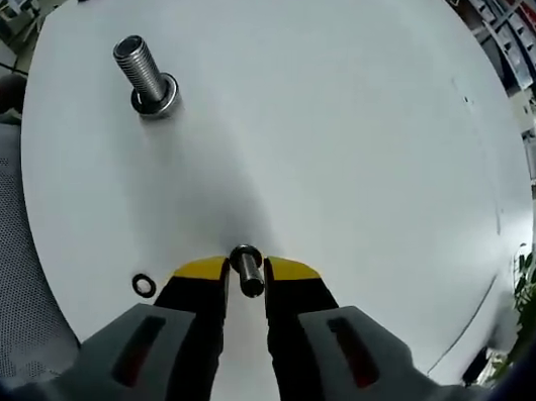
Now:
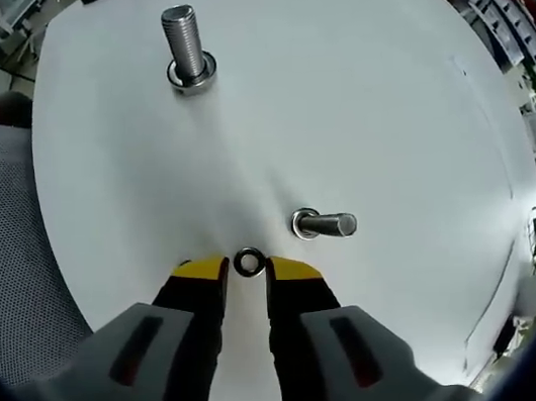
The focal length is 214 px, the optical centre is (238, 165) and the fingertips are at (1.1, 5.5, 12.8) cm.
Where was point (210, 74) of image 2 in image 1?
[172, 97]
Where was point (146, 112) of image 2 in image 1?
[114, 132]
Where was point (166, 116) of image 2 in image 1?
[131, 138]
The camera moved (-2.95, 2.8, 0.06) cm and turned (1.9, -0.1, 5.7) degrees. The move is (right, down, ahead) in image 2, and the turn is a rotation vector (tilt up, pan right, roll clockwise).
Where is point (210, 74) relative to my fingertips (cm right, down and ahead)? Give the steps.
Match in image 1: (172, 97)
Lens distortion: small
Without the rotation = (172, 97) rotated by (-1.9, 0.1, -5.7) degrees = (167, 112)
Disparity in x = 167 - 210 = -43 px
Pixels from centre = 167 - 238 = -71 px
Depth = (focal length * move right - pixels from centre * move ahead) / disparity = (214 * (-2.95) - (-71) * 0.06) / (-43) = (-631.3 - (-4.26)) / (-43) = -627.04 / (-43) = 14.6 cm
Right of the camera ≈ -2.1 cm
Down from the camera ≈ -6.7 cm
From the fingertips = (right, down, depth) - fingertips = (-2.1, -6.7, 14.6) - (1.1, 5.5, 12.8) = (-3.2, -12.2, 1.8) cm
Between the fingers? no
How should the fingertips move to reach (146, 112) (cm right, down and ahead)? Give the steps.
Match in image 1: (114, 132)
Lens distortion: noticeable, but triangulation still works here
Without the rotation = (114, 132) rotated by (-1.9, 0.1, -5.7) degrees = (113, 152)
Disparity in y = 152 - 112 = 40 px
Pixels from centre = 152 - 165 = -13 px
Depth = (focal length * move down - pixels from centre * move ahead) / disparity = (214 * 2.8 - (-13) * 0.06) / 40 = (599.2 - (-0.78)) / 40 = 599.98 / 40 = 15.0 cm
Right of the camera ≈ -7.1 cm
Down from the camera ≈ -4.1 cm
From the fingertips = (right, down, depth) - fingertips = (-7.1, -4.1, 15.0) - (1.1, 5.5, 12.8) = (-8.2, -9.6, 2.2) cm
Between the fingers? no
